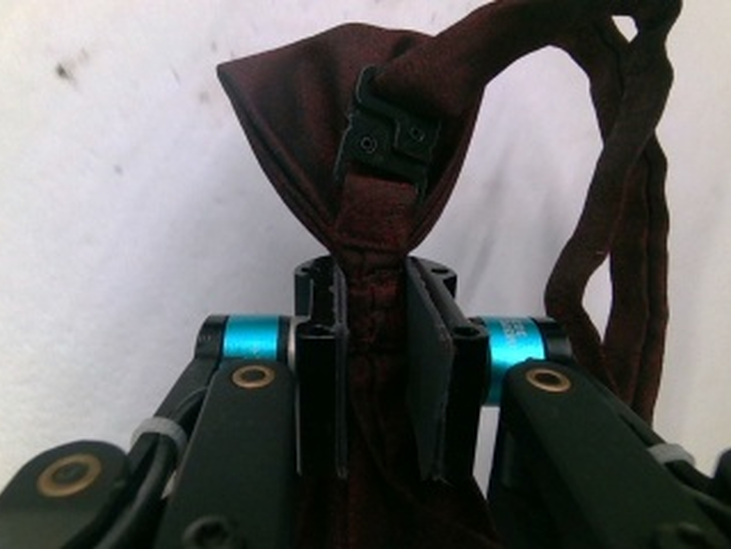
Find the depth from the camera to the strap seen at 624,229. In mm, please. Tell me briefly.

About 128 millimeters.

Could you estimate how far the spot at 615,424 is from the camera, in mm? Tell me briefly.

64 millimeters, roughly.

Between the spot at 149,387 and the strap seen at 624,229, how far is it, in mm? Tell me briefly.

My estimate is 133 millimeters.

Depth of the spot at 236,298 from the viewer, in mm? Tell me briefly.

I'd estimate 145 millimeters.

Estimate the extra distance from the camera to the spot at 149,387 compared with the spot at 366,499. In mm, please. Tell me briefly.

by 44 millimeters

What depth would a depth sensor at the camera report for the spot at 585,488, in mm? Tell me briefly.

Around 54 millimeters.

